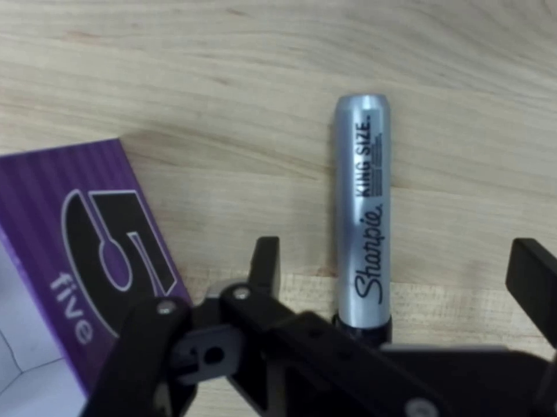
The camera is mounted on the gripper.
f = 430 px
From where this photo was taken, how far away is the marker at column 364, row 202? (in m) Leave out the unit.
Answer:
0.158
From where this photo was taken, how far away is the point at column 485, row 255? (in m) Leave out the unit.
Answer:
0.181
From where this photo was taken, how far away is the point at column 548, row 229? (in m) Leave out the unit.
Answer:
0.178
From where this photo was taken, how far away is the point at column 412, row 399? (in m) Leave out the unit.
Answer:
0.069
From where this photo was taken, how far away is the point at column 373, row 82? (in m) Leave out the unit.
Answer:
0.166
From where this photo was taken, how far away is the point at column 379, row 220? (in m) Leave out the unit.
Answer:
0.160
